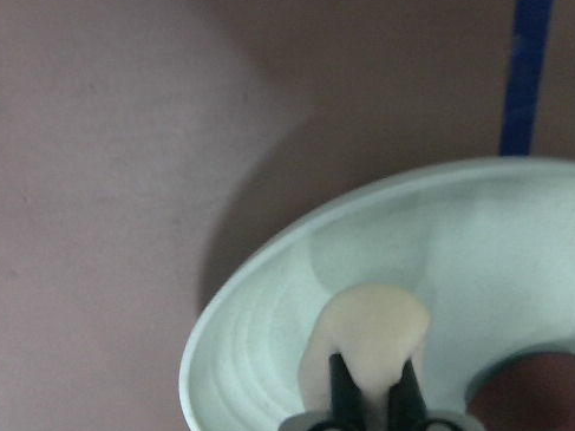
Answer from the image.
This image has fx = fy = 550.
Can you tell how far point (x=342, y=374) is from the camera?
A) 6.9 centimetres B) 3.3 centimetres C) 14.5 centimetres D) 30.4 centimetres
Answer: C) 14.5 centimetres
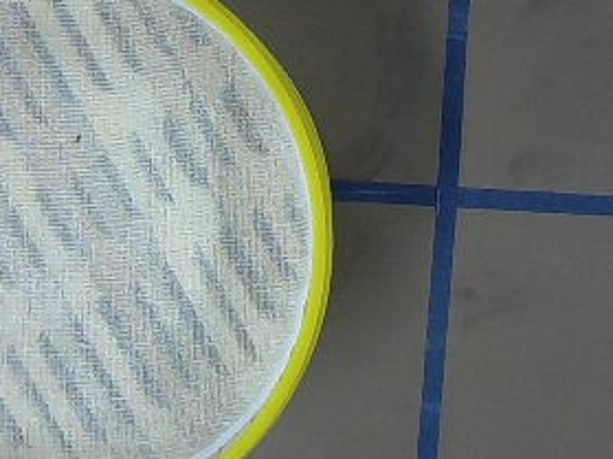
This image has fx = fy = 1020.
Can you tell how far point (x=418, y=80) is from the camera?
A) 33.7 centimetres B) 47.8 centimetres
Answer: B) 47.8 centimetres
